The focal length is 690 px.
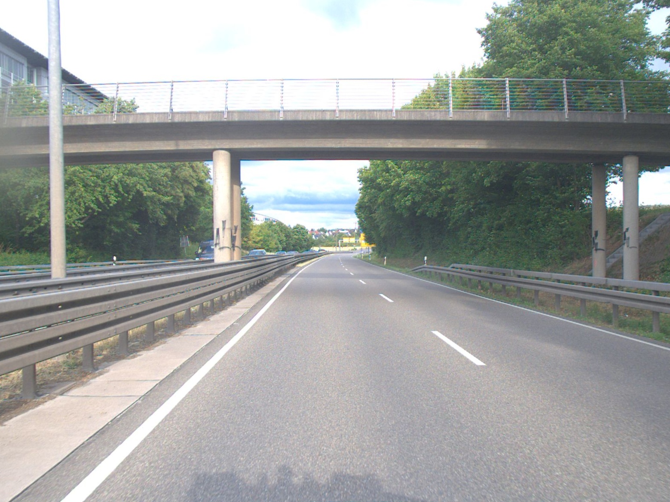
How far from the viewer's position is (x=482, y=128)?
73.3 ft

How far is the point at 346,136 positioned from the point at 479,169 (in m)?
16.6

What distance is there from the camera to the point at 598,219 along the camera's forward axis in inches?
1218

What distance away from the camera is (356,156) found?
1034 inches

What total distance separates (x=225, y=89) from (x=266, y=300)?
6760 millimetres

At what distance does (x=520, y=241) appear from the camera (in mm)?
38507

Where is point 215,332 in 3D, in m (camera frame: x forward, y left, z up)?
(12.87, 2.20, -1.44)

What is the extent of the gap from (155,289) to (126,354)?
3.98 ft

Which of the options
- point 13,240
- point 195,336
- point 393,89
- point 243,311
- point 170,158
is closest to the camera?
point 195,336

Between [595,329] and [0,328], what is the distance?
11.2 m

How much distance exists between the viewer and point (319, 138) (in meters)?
23.3

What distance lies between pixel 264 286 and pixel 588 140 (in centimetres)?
1372

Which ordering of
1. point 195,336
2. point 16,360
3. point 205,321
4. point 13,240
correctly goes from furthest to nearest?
point 13,240, point 205,321, point 195,336, point 16,360

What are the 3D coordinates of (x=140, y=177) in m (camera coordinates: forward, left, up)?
(47.19, 13.18, 4.78)

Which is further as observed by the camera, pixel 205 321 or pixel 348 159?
pixel 348 159

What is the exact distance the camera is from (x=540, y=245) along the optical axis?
35371mm

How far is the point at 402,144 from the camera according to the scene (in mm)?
23336

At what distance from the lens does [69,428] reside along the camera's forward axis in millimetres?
5967

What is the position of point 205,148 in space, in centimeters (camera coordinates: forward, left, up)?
(2376, 442, 334)

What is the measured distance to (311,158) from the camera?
87.6 feet

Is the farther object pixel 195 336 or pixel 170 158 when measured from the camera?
pixel 170 158

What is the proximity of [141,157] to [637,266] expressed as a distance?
1837cm

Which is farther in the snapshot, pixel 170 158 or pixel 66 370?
pixel 170 158
